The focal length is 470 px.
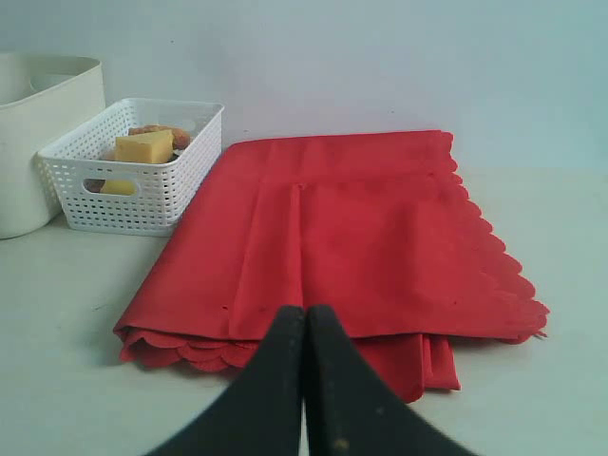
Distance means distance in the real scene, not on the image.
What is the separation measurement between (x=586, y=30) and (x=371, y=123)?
281mm

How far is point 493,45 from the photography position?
595 mm

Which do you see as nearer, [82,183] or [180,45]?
[82,183]

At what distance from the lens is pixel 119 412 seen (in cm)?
31.7

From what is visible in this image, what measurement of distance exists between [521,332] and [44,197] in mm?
482

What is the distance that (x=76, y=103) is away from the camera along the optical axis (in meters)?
0.539

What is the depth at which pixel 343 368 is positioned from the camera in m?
0.086

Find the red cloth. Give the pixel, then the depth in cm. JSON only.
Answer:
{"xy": [361, 229], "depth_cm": 51.3}

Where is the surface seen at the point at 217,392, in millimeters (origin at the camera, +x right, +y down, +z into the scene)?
(-60, 130, 333)

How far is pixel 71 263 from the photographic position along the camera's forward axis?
46.6 cm

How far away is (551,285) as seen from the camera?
447 millimetres

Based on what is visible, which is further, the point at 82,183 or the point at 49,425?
the point at 82,183

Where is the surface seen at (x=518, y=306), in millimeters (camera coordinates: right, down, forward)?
(181, 81, 396)

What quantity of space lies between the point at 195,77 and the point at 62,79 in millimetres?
180

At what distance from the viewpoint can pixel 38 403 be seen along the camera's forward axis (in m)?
0.322

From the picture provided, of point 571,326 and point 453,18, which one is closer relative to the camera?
point 571,326

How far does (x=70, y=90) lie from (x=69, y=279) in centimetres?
21.7

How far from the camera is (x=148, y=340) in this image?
0.352 m
